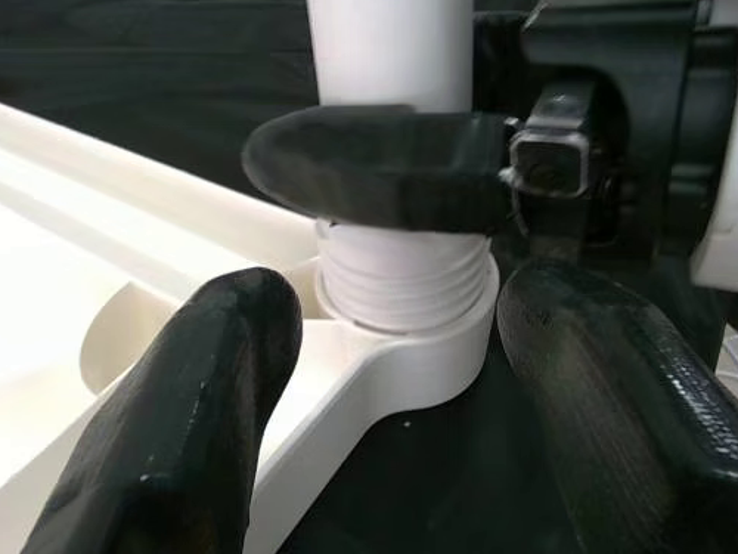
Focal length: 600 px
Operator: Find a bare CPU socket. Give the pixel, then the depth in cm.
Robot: I can't tell, because I don't see any bare CPU socket.
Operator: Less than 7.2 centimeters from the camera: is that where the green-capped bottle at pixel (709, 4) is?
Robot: I can't spot any green-capped bottle.
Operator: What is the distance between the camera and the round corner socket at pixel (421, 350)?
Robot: Roughly 17.5 centimeters.
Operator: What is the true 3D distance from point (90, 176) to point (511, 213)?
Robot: I'd say 23.1 centimeters.
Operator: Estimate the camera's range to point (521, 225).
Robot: About 11.9 centimeters.
